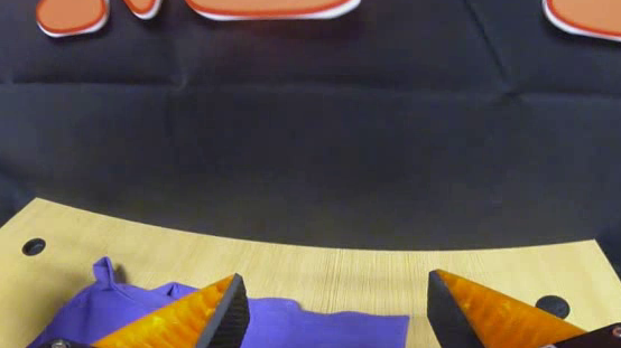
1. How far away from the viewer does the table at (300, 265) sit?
The depth is 510 millimetres.
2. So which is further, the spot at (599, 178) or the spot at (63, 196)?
The spot at (63, 196), I'd say.
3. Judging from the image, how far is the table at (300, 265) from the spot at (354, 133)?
approx 260 millimetres
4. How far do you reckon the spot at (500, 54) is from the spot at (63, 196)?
It comes to 721 millimetres.
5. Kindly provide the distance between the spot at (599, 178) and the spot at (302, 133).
About 376 millimetres.
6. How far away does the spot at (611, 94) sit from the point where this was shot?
That's 260 millimetres.
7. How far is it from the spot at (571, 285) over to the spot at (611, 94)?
Just about 328 millimetres.
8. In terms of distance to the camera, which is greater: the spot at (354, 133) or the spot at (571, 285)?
Probably the spot at (571, 285).
